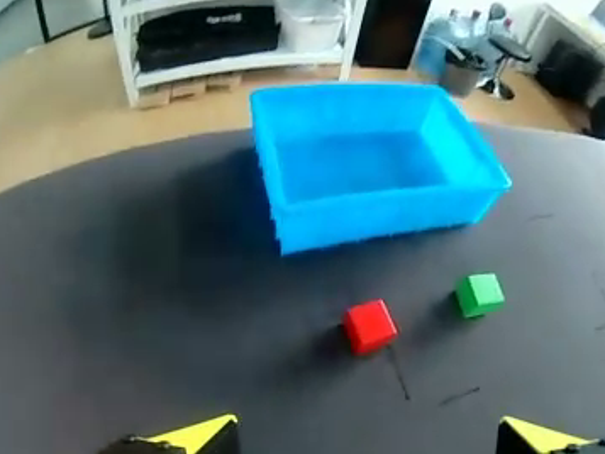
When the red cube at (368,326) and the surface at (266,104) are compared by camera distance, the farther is the surface at (266,104).
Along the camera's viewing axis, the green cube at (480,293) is 10.8 inches out.
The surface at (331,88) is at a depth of 14.5 inches.
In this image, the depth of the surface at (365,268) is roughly 12.4 inches.
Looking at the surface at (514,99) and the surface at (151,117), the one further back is the surface at (514,99).
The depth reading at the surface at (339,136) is 16.3 inches.
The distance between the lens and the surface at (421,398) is 9.7 inches.
